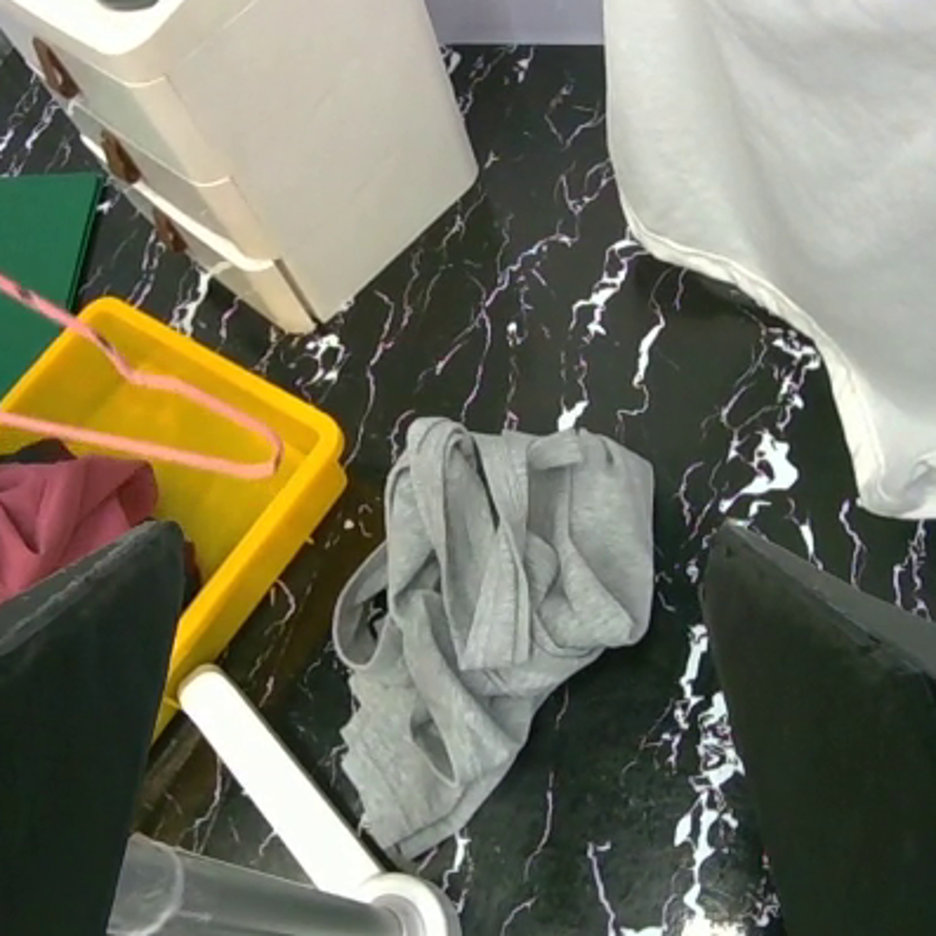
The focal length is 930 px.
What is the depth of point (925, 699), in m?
0.079
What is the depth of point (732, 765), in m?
0.463
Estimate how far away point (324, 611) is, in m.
0.565
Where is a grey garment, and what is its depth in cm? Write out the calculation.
Pixel: (512, 564)
Edges: (395, 849), (566, 433)
Apparent size = √((566 - 395)² + (849 - 433)²) = 450 px
Real size ≈ 23.6 cm
Depth = focal length × real size / apparent size = 930 × 23.6 / 450 = 48.8 cm
